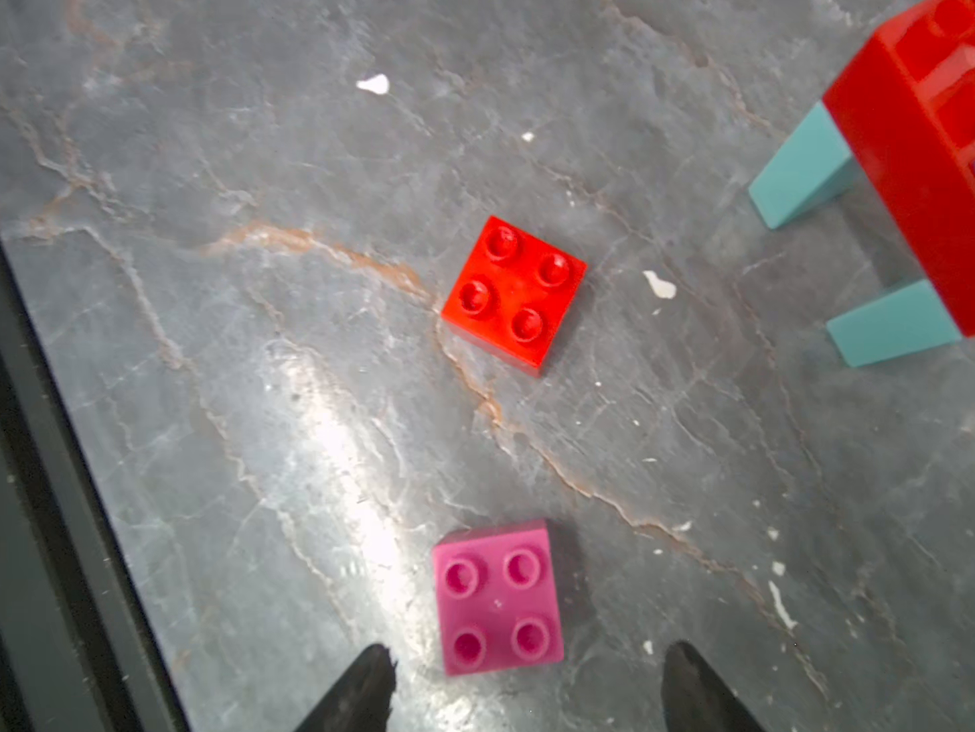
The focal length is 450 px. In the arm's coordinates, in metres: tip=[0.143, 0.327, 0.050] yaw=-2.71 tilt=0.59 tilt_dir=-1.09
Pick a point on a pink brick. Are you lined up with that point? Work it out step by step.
Pink brick: pixel (495, 579)
Spot straight below the gripper: (535, 623)
Gap right in the picture ~ -0.011 m
Gap up in the picture ~ 0.009 m
Picture right, in the arm's axes = (cos(yaw), sin(yaw)) = (cos(-2.71), sin(-2.71)) = (-0.908, -0.418)
Picture up, in the arm's axes = (-sin(yaw), cos(yaw)) = (0.418, -0.908)
Move = gap right * picture right + gap up * picture up = -0.011 * (-0.908, -0.418) + 0.009 * (0.418, -0.908) = (0.014, -0.004) m
Target = tip + move = (0.143, 0.327) + (0.014, -0.004) = (0.157, 0.323) m
Distance to move = sqrt(0.014**2 + (-0.004)**2) = 0.015 m
Lined up (within 0.02 m)? 0.015 < 0.02, so yes
